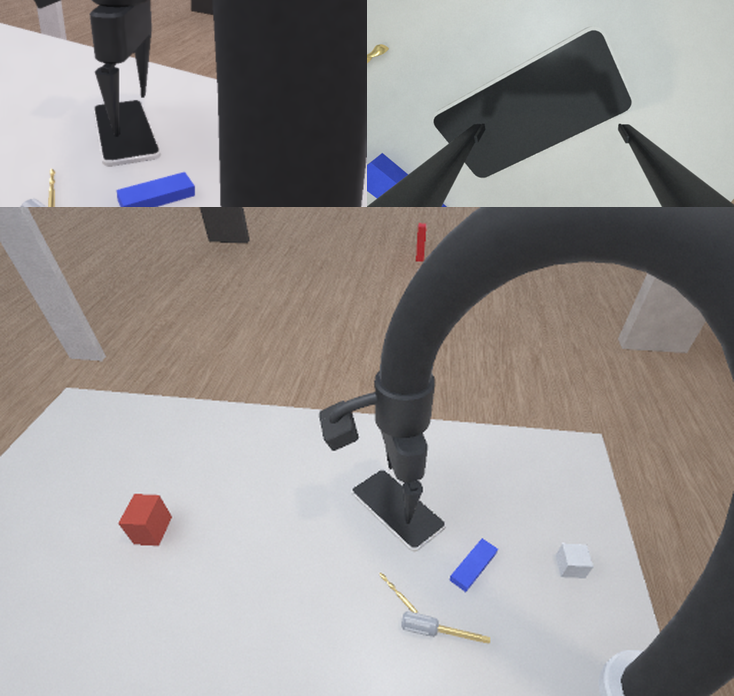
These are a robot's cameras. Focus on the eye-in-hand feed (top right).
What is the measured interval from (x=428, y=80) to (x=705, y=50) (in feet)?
0.66

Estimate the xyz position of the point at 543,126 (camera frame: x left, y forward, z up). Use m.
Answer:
(0.005, 0.174, -0.017)

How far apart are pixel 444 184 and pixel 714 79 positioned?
0.19m

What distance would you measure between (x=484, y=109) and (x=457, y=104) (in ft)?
0.06

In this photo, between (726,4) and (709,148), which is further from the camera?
(709,148)

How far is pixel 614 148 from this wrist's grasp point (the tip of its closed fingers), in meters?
0.06

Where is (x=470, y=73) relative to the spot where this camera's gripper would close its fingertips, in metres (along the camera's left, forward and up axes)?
(0.059, 0.004, 0.038)

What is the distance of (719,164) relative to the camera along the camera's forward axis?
0.20m

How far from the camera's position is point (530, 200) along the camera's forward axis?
21.2cm

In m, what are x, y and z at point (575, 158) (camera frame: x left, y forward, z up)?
(-0.021, 0.195, -0.047)

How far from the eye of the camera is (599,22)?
15.4cm

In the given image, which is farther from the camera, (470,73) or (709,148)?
(709,148)

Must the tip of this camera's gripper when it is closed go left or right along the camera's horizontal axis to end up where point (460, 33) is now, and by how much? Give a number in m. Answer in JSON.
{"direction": "left", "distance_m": 0.062}

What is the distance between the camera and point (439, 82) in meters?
0.17

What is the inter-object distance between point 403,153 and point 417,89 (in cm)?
6.0

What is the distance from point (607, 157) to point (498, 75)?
0.368ft

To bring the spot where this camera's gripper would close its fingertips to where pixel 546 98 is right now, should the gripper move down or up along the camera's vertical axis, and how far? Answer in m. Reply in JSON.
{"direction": "up", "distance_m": 0.019}

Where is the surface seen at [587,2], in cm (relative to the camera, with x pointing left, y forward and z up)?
(-2.4, 15.0, 6.6)

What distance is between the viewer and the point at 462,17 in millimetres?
152

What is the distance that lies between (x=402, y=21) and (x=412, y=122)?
7.6cm

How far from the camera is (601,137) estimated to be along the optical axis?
18.8 cm

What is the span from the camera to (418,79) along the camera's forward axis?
0.17 meters

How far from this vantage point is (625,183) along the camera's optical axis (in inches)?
8.08

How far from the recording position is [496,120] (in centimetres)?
17.2
